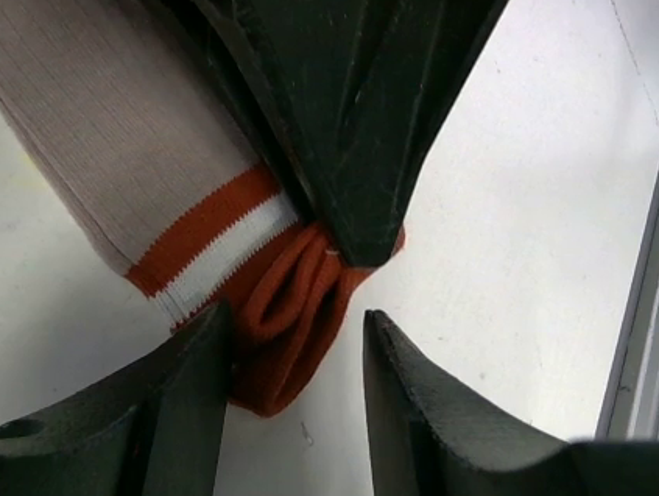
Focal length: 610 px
Question: For this image, determine the depth of the spot at pixel 647,17. Answer in cm.
Answer: 37.5 cm

Question: For this image, determine the depth of the spot at pixel 597,162. Answer in cm.
Answer: 29.3 cm

Question: For this image, determine the depth of the spot at pixel 53,379. Answer in cm.
Answer: 13.6 cm

